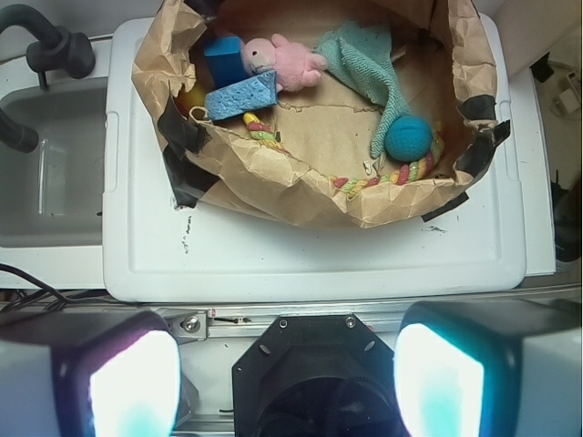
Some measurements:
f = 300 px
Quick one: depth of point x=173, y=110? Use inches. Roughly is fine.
~8 in.
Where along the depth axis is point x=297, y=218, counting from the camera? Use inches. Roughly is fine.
~8 in.
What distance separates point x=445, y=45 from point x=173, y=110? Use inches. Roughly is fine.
~9 in.
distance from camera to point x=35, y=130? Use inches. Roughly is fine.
~14 in.
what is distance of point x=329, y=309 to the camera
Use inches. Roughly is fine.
~12 in.
